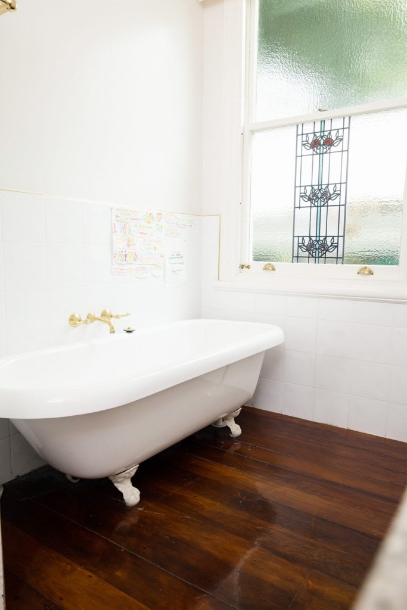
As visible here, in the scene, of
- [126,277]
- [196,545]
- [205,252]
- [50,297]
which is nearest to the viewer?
[196,545]

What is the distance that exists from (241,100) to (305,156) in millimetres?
587

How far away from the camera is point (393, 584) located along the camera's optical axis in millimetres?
207

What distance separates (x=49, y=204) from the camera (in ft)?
6.97

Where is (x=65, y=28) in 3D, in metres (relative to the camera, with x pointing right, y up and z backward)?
(-0.65, 1.30, -2.14)

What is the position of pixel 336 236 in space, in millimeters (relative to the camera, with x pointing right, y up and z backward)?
(808, 413, -2754)

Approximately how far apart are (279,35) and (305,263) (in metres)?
1.45

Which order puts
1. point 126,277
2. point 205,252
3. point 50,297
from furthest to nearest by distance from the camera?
point 205,252
point 126,277
point 50,297

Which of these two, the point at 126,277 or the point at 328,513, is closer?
the point at 328,513

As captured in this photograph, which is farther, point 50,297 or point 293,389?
point 293,389

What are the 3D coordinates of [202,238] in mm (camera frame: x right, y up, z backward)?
(-4, 473, -3238)

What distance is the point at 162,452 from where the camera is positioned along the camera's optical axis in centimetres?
234

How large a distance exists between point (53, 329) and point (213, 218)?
145 cm

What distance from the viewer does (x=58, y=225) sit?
2.17 metres

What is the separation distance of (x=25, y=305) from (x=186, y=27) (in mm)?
2119

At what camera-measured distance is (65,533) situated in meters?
1.69

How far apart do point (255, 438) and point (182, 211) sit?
4.97 feet

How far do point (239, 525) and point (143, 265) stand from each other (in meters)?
1.54

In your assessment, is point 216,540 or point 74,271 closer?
point 216,540

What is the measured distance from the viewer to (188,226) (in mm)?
3094

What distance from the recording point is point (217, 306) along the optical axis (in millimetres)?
3215

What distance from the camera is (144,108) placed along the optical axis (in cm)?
266

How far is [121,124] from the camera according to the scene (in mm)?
2504
